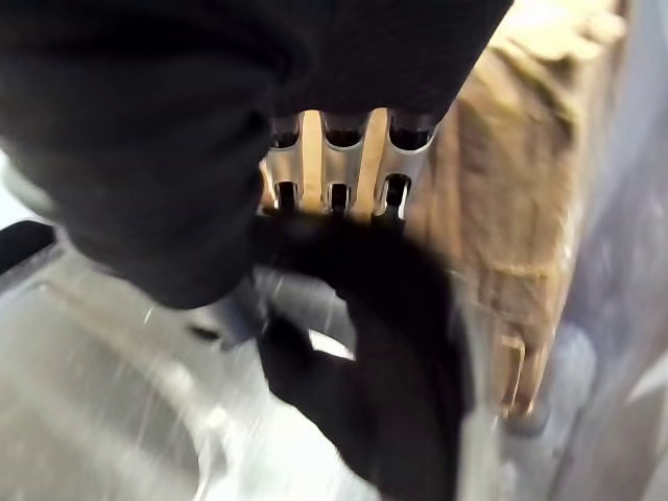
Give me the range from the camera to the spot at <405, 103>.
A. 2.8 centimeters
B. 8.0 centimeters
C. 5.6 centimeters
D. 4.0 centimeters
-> B
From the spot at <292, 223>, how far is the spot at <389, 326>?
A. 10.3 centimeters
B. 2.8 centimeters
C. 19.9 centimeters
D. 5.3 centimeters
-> D
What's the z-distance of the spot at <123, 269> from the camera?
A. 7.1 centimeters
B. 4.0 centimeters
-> A
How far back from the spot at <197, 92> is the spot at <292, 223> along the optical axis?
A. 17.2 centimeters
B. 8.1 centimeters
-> B
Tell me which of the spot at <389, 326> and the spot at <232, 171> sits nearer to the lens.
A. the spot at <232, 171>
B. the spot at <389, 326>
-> A
